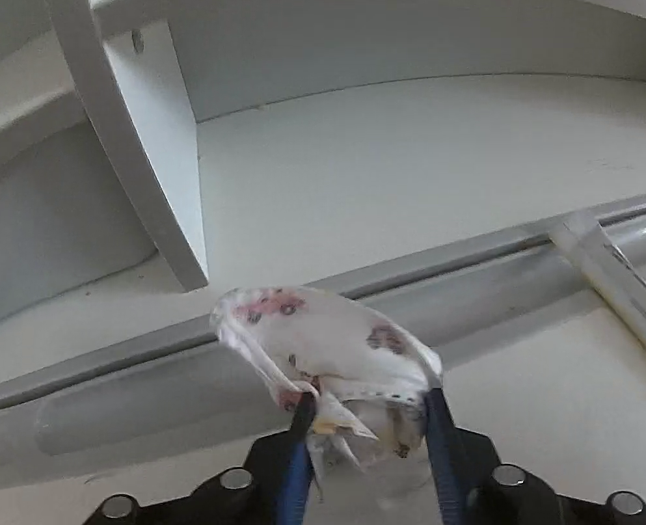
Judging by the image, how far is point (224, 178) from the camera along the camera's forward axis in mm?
220

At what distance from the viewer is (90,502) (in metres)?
0.12

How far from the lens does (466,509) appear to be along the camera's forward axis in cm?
6.5

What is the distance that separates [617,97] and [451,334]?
0.32 m

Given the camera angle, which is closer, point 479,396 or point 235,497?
point 235,497

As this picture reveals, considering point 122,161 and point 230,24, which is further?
point 230,24

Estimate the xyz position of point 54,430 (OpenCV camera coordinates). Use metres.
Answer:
(-0.123, 0.070, 0.138)

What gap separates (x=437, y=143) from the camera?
227 mm

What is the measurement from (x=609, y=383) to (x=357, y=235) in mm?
131

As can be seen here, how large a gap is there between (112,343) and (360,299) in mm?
112

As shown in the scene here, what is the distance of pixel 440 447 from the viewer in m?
0.09

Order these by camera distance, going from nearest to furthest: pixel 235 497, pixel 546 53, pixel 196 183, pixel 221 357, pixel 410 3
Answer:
1. pixel 235 497
2. pixel 221 357
3. pixel 196 183
4. pixel 410 3
5. pixel 546 53

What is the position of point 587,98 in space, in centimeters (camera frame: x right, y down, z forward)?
(22.1, -15.1, 27.2)

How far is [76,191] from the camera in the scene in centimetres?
14.0

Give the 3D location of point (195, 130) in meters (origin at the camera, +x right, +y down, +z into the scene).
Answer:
(-0.086, -0.089, 0.250)

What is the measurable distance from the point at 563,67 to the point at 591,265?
0.822 ft

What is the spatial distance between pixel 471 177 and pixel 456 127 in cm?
5.0

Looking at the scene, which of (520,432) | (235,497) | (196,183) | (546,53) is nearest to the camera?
(235,497)

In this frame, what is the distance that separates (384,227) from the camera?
18.7 cm

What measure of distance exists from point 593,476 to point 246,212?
0.643 feet

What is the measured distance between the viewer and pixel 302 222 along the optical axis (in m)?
0.19

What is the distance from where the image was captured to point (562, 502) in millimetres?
61

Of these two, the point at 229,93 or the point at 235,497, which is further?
the point at 229,93
